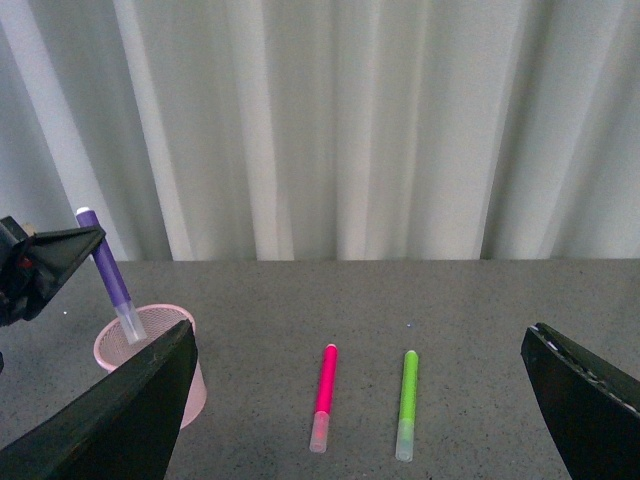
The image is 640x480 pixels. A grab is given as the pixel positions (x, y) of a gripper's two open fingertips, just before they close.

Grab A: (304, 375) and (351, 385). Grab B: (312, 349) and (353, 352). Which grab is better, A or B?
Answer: A

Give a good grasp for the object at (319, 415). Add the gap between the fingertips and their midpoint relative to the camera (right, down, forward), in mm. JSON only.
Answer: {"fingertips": [[310, 386], [342, 390]], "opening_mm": 35, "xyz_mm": [7, 157, 434]}

